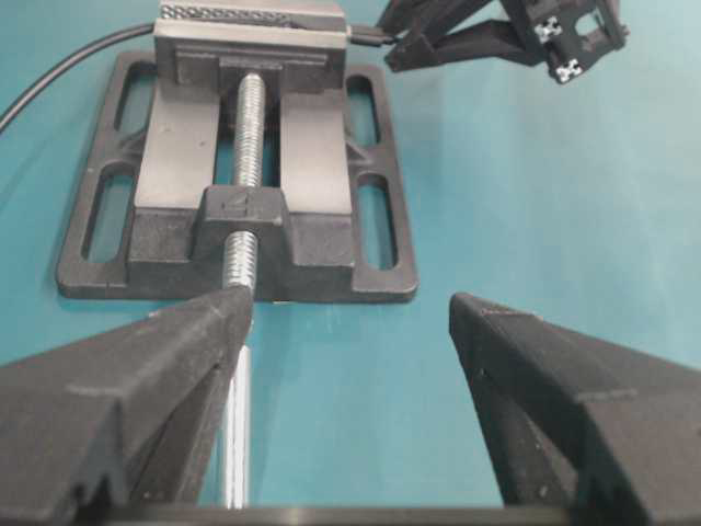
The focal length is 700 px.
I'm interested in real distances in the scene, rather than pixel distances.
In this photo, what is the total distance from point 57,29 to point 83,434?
1.459 feet

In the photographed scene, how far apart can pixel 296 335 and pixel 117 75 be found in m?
0.213

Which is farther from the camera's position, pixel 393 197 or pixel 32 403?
pixel 393 197

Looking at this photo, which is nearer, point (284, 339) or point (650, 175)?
point (284, 339)

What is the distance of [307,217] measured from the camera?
0.329 meters

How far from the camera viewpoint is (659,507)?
0.278ft

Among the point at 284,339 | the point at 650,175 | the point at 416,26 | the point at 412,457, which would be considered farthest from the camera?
the point at 650,175

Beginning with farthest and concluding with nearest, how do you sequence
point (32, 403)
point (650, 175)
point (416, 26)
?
point (650, 175) > point (416, 26) > point (32, 403)

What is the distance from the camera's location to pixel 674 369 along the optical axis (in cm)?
10.5

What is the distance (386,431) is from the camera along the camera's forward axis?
0.986 feet

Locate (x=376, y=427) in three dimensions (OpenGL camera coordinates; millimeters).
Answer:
(16, -73, -301)

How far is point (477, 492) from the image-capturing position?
28.6 centimetres

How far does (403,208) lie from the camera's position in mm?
378

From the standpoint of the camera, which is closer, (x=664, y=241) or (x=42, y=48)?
(x=664, y=241)

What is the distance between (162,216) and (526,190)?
0.212 metres

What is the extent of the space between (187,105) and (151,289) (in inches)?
4.38

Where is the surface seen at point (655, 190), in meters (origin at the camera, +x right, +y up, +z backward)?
(0.192, 0.042, -0.421)

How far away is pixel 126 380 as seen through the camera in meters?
0.098

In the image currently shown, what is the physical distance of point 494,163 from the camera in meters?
0.421

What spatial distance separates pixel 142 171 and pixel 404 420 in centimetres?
17.2

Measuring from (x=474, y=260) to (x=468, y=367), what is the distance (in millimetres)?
221

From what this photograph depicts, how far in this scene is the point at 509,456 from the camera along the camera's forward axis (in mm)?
136

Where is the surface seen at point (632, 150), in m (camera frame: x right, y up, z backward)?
(0.188, 0.069, -0.444)
